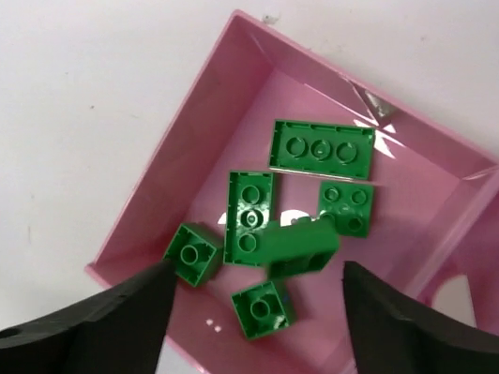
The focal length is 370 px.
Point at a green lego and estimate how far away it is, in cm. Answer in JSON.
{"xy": [323, 149], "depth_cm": 23.1}
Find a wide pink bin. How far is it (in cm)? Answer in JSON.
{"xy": [456, 211], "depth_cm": 17.4}
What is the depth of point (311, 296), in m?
0.244
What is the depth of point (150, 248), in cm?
25.1
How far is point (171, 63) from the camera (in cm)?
27.3
